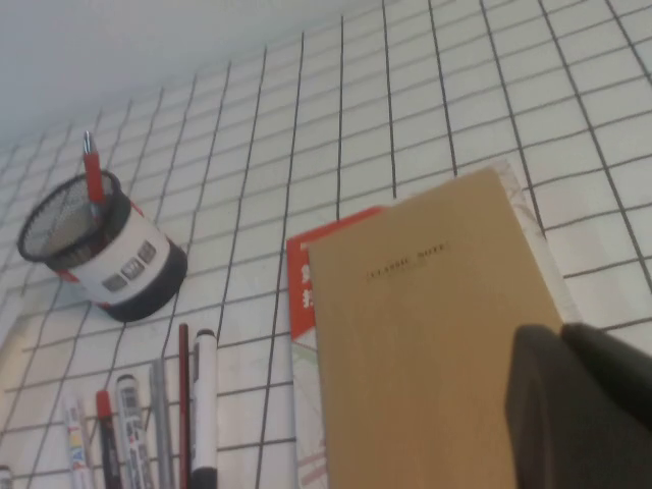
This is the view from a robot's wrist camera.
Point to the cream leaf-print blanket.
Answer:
There isn't a cream leaf-print blanket in this view.
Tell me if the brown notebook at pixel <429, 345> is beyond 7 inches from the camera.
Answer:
yes
